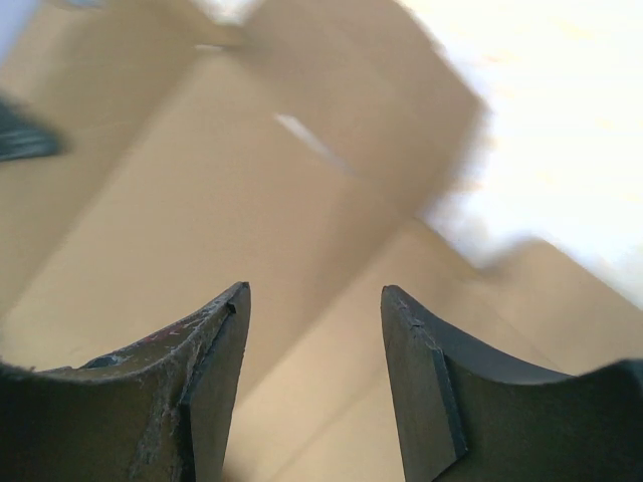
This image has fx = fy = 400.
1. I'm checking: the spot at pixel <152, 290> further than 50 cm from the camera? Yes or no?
No
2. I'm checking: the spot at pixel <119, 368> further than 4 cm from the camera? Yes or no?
Yes
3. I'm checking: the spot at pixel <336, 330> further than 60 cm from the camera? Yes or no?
No
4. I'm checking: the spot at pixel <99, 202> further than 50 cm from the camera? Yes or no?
No
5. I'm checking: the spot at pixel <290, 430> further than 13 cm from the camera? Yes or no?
Yes
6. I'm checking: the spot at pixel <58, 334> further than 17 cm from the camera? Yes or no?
Yes
